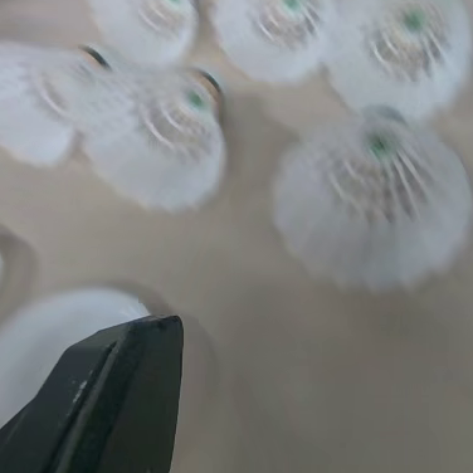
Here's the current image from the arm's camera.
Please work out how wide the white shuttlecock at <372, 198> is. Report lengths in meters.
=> Best guess: 0.077 meters.
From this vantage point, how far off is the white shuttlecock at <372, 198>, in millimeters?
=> Approximately 198 millimeters.
